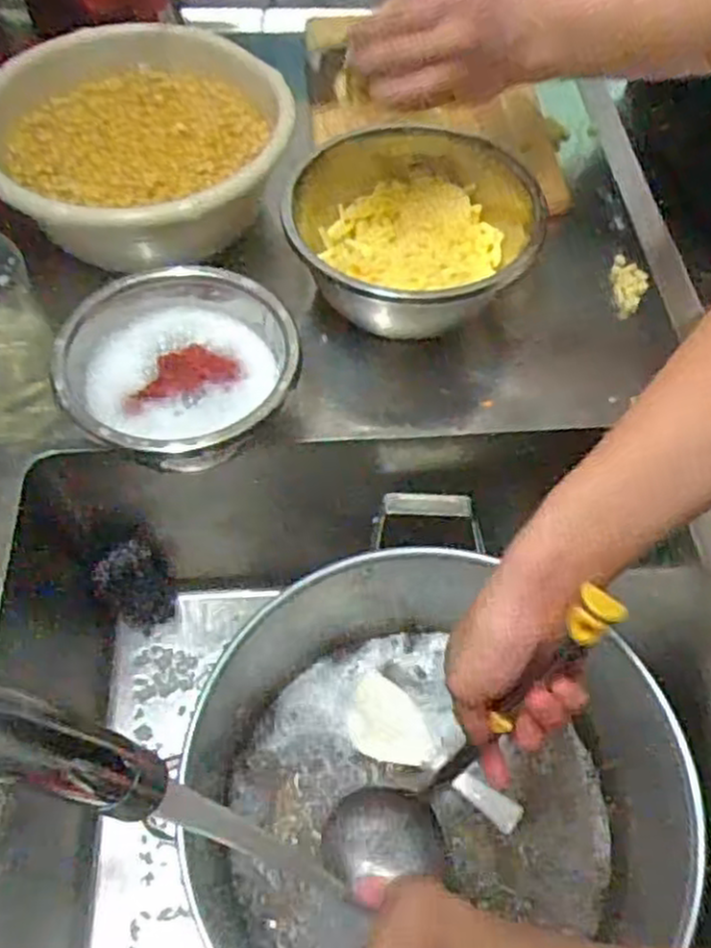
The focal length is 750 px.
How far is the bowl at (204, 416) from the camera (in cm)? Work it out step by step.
Endpoints: (51, 368), (300, 368)
Real size ~ 19.0 cm
Apparent size = 300 - 51 = 249 px
Depth = focal length * real size / apparent size = 750 * 19.0 / 249 = 57.2 cm
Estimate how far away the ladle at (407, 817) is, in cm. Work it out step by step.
Endpoints: (330, 872), (626, 611)
Real size ~ 24.7 cm
Apparent size = sqrt((626 - 330)**2 + (872 - 611)**2) = 395 px
Depth = focal length * real size / apparent size = 750 * 24.7 / 395 = 46.9 cm
